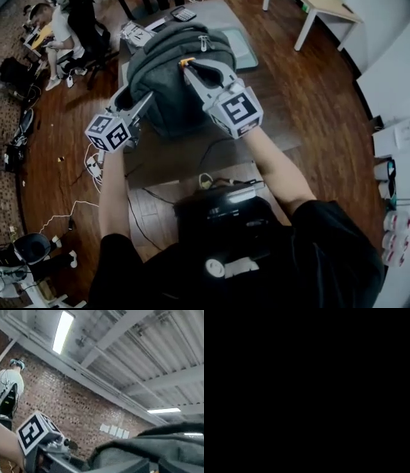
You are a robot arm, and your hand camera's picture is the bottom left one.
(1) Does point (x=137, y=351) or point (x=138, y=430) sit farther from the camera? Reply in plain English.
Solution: Checking point (x=137, y=351) against point (x=138, y=430), the farther from the camera turns out to be point (x=138, y=430).
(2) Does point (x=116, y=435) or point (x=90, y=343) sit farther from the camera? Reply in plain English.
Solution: Checking point (x=116, y=435) against point (x=90, y=343), the farther from the camera turns out to be point (x=116, y=435).
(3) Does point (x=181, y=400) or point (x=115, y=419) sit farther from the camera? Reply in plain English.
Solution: Checking point (x=181, y=400) against point (x=115, y=419), the farther from the camera turns out to be point (x=115, y=419).
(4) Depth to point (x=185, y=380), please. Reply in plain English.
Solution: The distance from the camera to point (x=185, y=380) comes out to 1.89 m.
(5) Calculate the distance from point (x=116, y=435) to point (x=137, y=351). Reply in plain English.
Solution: Point (x=137, y=351) lies at a distance from point (x=116, y=435) of about 2.81 m.
